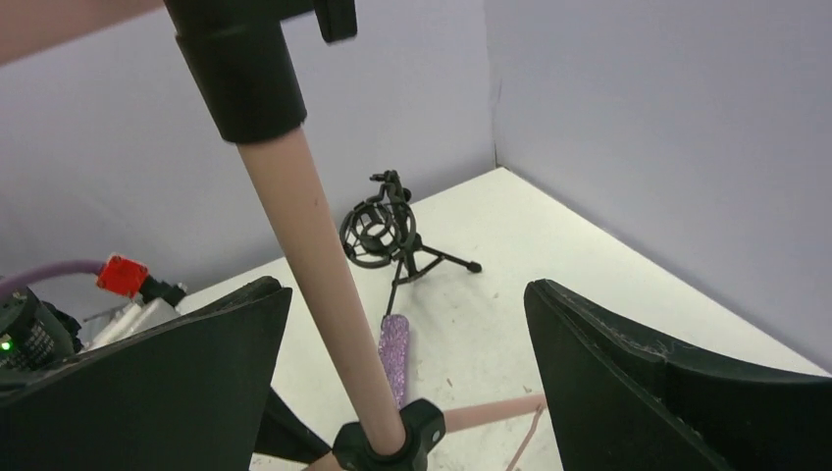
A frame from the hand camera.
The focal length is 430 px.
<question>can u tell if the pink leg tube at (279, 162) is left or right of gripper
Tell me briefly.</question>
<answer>To center on the pink leg tube at (279, 162), the arm must translate left.</answer>
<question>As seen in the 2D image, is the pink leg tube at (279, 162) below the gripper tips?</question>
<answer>No.</answer>
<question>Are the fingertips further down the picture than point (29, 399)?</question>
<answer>No.</answer>
